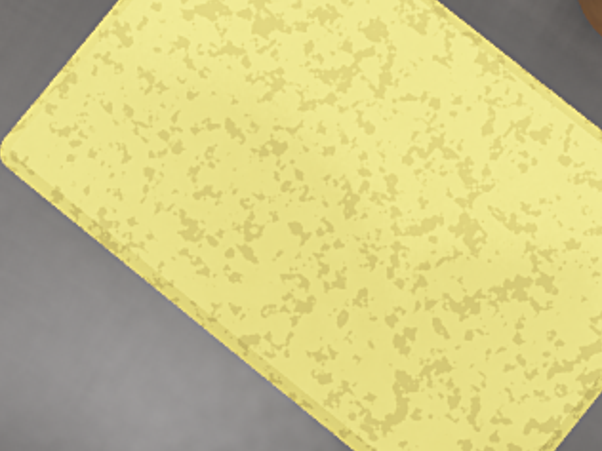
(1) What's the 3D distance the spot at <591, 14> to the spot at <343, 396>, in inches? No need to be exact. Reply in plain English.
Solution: Just about 3 inches.
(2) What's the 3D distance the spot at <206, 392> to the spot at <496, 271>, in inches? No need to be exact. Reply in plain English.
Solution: Just about 2 inches.
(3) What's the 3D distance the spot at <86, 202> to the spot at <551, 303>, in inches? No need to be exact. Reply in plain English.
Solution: Just about 3 inches.
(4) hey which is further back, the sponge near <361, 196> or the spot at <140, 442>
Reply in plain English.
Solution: I think the spot at <140, 442>.
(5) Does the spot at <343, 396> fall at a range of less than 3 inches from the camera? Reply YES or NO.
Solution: NO
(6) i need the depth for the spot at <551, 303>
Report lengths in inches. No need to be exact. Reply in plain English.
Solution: It's roughly 8 inches from the lens.
